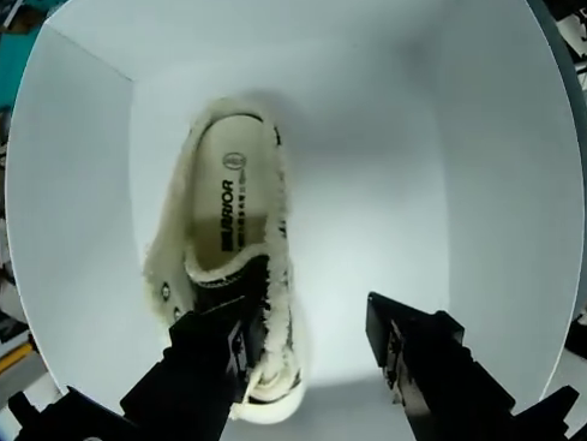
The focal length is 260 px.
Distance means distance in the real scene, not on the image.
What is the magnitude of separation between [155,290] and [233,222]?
8.1cm

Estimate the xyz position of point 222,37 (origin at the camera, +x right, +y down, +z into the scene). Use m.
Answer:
(-0.062, -0.147, 0.162)

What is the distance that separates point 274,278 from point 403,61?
0.715 feet

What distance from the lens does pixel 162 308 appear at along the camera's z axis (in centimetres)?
11.4

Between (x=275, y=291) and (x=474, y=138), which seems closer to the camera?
(x=275, y=291)

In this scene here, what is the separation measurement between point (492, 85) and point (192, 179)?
8.54 inches

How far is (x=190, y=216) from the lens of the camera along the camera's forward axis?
0.558 ft

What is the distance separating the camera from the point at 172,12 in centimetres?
11.7

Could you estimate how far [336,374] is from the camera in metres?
0.21

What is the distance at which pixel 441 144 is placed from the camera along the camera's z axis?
191 mm

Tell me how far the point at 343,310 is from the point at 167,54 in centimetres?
27.3

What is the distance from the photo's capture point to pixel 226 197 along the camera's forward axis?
0.18m

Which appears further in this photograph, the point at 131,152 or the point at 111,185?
the point at 131,152

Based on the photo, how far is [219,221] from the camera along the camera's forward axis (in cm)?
18.0

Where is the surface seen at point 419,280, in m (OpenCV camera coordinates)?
(0.112, 0.055, 0.204)

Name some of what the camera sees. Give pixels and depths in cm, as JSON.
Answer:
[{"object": "shoe", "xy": [223, 249], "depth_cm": 18.1}, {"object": "white box", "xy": [489, 174], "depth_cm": 13.5}]

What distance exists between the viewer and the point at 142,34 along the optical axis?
12.9 cm

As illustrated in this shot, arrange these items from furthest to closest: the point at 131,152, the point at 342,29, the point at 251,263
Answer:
the point at 131,152 > the point at 342,29 > the point at 251,263
